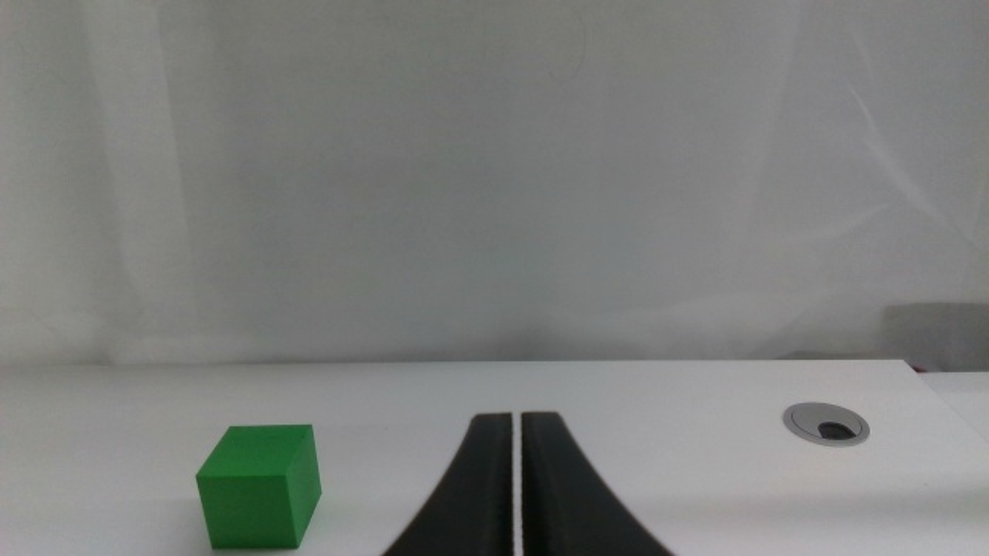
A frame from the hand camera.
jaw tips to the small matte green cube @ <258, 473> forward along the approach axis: 22cm
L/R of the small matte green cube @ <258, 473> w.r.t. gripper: left
